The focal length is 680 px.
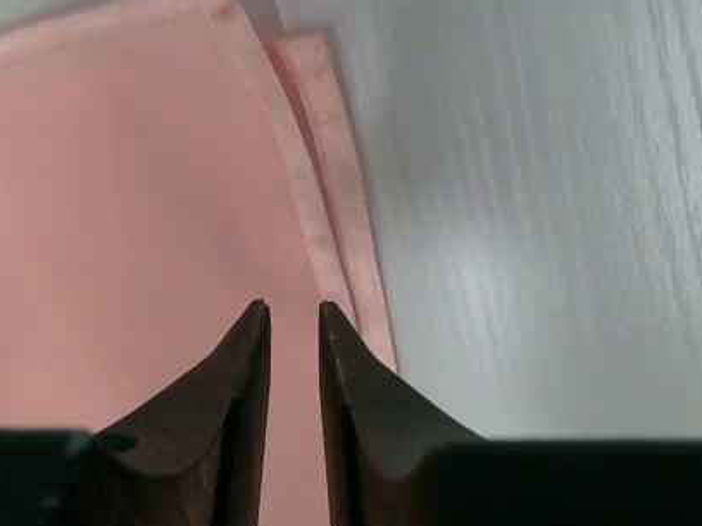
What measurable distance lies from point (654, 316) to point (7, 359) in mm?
213

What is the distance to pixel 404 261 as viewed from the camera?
187 mm

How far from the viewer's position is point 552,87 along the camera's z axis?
160 millimetres

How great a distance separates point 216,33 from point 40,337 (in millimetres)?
128

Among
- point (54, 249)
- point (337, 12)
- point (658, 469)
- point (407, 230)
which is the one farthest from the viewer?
point (54, 249)

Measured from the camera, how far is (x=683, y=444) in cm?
3.5

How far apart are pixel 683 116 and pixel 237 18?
0.109 metres

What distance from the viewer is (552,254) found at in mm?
177

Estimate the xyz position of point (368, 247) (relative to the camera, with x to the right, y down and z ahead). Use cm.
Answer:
(0.5, -0.4, 18.8)

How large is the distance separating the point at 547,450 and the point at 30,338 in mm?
234

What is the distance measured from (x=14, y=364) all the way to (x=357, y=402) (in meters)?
0.195

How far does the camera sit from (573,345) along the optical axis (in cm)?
18.7

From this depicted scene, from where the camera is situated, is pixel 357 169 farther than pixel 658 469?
Yes

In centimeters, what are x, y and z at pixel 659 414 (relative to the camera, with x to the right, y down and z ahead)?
(8.3, 4.1, 19.0)

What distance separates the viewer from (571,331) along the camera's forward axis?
0.185m

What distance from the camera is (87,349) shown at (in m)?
0.228

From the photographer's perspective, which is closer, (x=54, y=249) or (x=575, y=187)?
(x=575, y=187)

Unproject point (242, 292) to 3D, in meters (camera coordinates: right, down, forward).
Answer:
(-0.033, 0.009, 0.204)

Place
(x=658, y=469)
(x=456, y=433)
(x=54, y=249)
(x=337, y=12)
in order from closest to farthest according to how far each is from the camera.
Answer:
(x=658, y=469) < (x=456, y=433) < (x=337, y=12) < (x=54, y=249)

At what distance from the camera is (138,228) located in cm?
20.2

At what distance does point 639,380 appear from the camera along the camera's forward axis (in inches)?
7.35

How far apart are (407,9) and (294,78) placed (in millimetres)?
34
